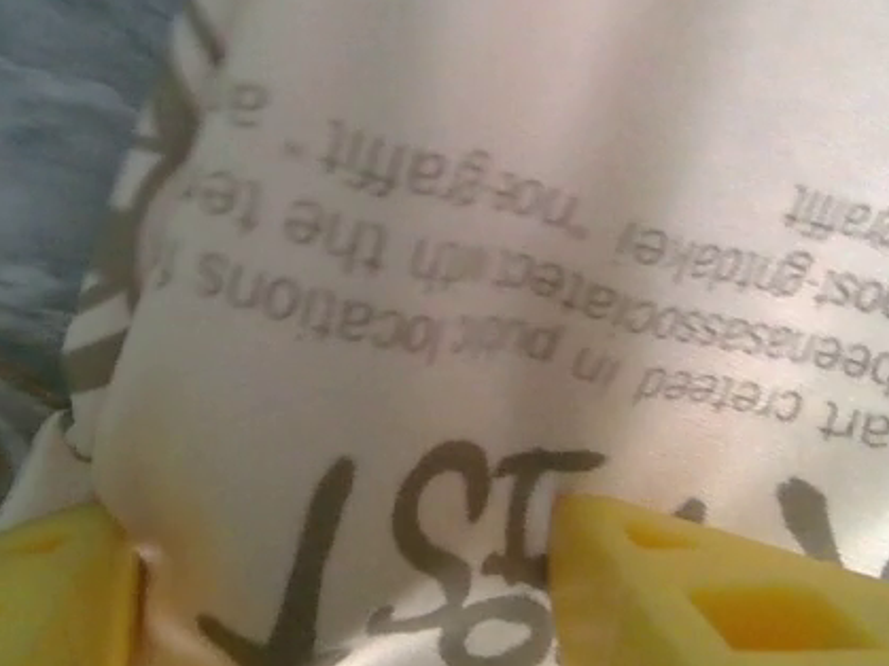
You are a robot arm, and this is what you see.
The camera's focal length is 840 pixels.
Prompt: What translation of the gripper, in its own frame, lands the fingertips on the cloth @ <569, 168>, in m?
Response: 0.022 m to the right, 0.043 m up, 0.006 m forward.

